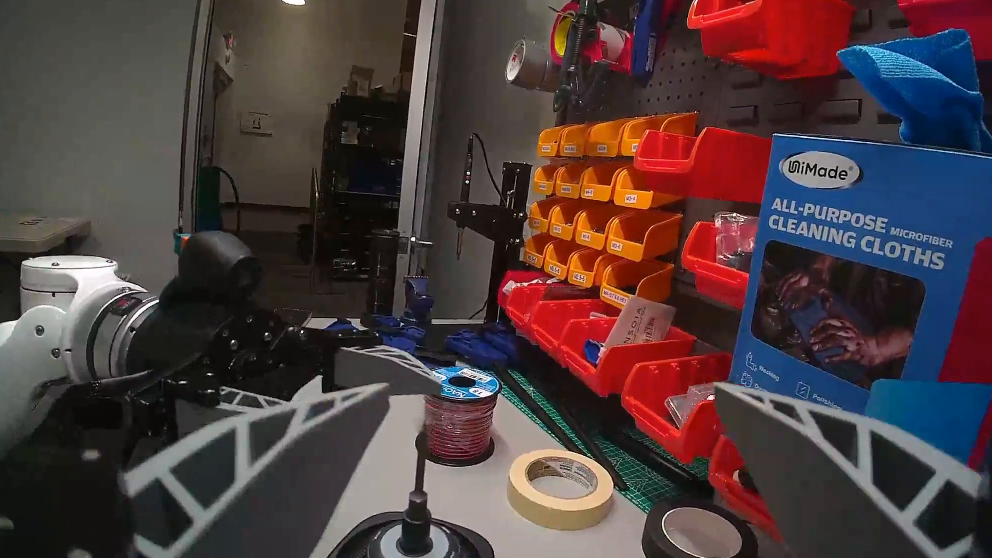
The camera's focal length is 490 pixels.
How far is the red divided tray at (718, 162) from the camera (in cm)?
52.5
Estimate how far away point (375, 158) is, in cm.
419.6
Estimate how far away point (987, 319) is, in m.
0.22
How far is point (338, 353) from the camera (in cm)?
30.7
